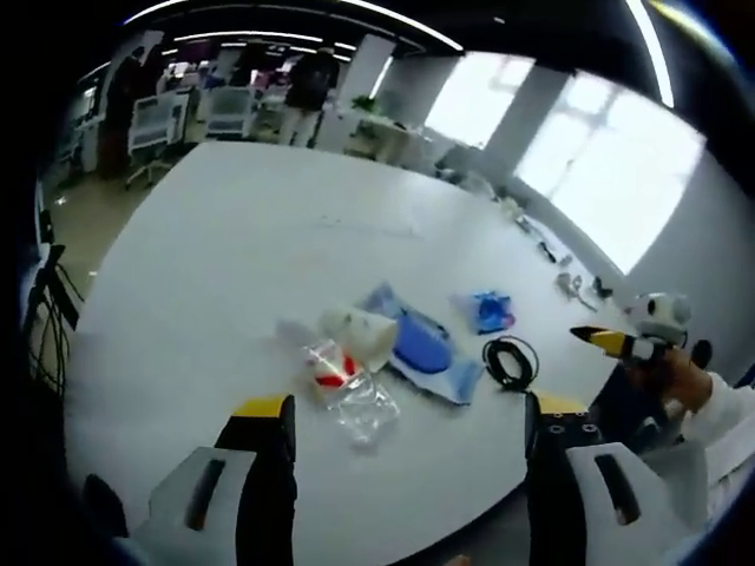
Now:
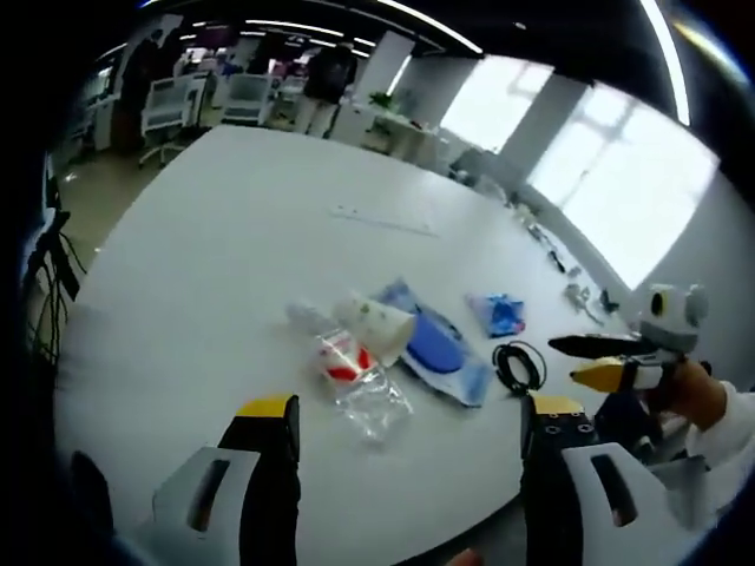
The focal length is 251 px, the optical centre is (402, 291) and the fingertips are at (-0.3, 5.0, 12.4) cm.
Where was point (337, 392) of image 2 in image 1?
[326, 399]
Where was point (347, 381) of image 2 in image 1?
[335, 388]
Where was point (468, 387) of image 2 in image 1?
[457, 385]
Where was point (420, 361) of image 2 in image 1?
[407, 363]
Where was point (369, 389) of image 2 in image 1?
[357, 394]
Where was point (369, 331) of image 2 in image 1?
[353, 340]
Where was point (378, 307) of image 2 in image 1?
[361, 315]
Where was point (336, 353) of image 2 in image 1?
[323, 362]
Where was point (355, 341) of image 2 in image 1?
[340, 349]
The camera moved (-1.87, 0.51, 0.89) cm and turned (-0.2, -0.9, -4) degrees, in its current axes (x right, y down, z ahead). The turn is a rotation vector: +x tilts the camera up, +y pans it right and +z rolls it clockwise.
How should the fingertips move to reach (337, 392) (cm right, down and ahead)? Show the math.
In image 1: (326, 399)
Lens distortion: too large to triangulate
Estimated depth ≈ 22.6 cm
Right of the camera ≈ -6.4 cm
Down from the camera ≈ 9.9 cm
Offset = (right, down, depth) - fingertips = (-6.4, 9.9, 22.6) - (-0.3, 5.0, 12.4) = (-6.1, 4.9, 10.2) cm
Between the fingers? no
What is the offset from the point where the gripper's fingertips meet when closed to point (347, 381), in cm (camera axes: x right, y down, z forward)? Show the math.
In image 1: (335, 388)
Lens distortion: too large to triangulate
Estimated depth ≈ 21.6 cm
Right of the camera ≈ -5.1 cm
Down from the camera ≈ 8.2 cm
Offset = (right, down, depth) - fingertips = (-5.1, 8.2, 21.6) - (-0.3, 5.0, 12.4) = (-4.8, 3.2, 9.2) cm
Between the fingers? no
